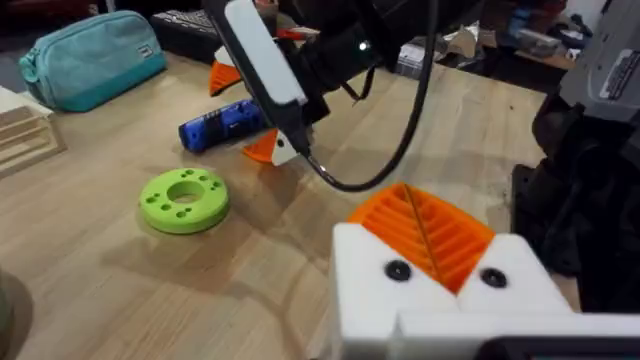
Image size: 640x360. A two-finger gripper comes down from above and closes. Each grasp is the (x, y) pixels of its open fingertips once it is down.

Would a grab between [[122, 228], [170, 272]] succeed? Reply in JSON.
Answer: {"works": false, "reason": "misses"}

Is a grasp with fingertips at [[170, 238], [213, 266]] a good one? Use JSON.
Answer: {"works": false, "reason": "finger_hits_object"}

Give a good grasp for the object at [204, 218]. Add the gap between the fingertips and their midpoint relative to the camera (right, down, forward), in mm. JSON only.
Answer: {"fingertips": [[137, 201], [207, 233]], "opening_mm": 90, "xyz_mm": [-150, 35, 376]}

